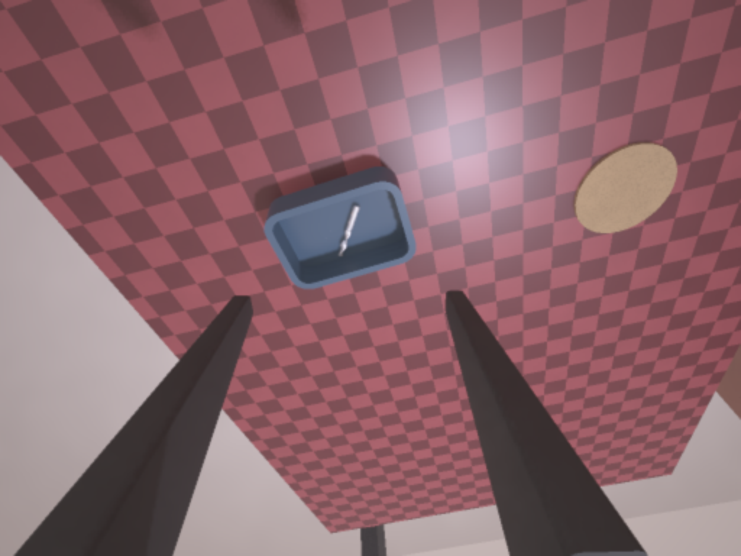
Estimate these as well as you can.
Prompt: How much more must the gripper move forward for its fingers to be level with the drill bit @ (349, 228)? Tell me briefly.
Response: Approximately 21.2cm.

Prompt: My fingers vs the tray @ (326, 228): how far apart, left to right? Tell me briefly.
Response: 3.0cm left.

Prompt: To center the gripper on the coaster @ (625, 187), go left or right? Tell me briefly.
Response: Looks like right.

Prompt: The spot at pixel (410, 86) vs. the spot at pixel (136, 18) — which is nearer the gripper? Tell me briefly.
Response: Pretty sure it's the spot at pixel (410, 86).

Prompt: Which side of the fingers is the spot at pixel (414, 110) on, and how far over? Tell me briefly.
Response: I'd say 5.1cm right.

Prompt: Determine, in the wrist camera frame, whether the TCP must shift up or down to point straight at the spot at pixel (414, 110). Tell me briefly.
Response: It's up.

Prompt: fingertips to the tray @ (326, 228), forward component along the approach axis only? Tell me briefly.
Response: Estimated 21.7cm.

